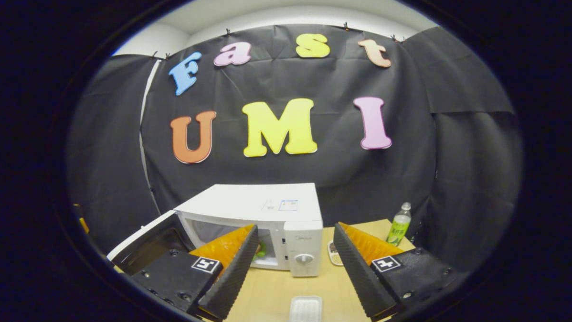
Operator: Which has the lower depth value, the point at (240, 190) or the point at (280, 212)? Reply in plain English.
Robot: It looks like the point at (280, 212) is nearer.
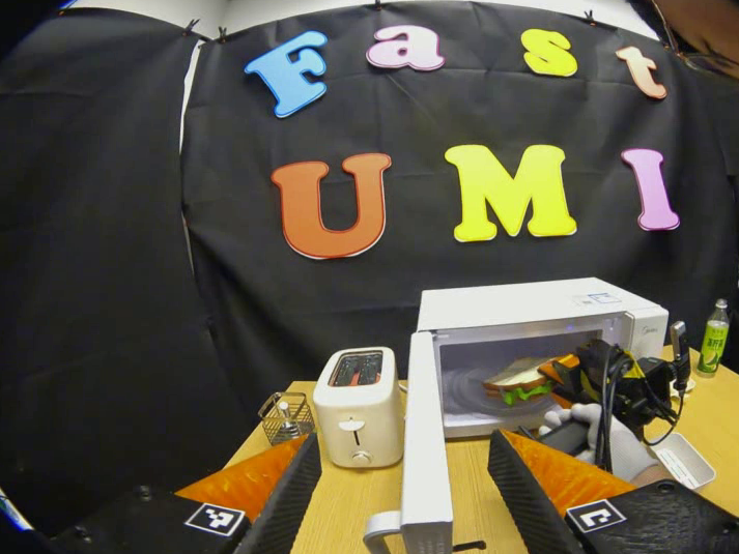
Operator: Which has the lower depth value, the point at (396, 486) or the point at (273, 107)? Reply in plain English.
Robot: It looks like the point at (396, 486) is nearer.
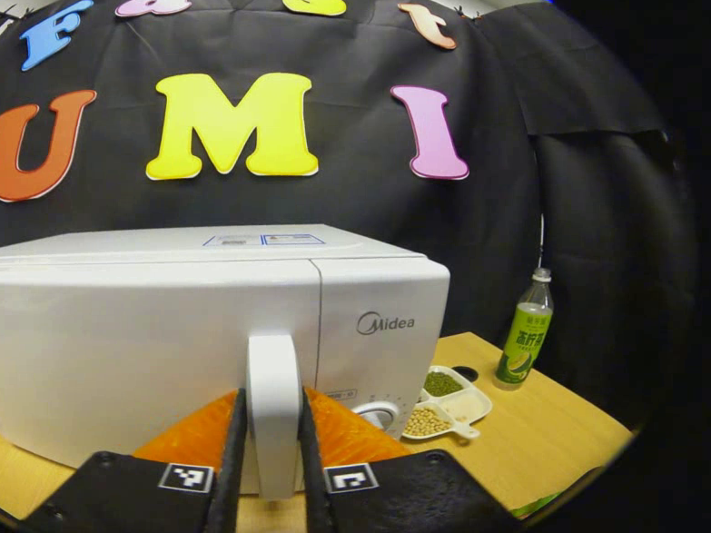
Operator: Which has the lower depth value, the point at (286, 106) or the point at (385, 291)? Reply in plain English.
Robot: It looks like the point at (385, 291) is nearer.
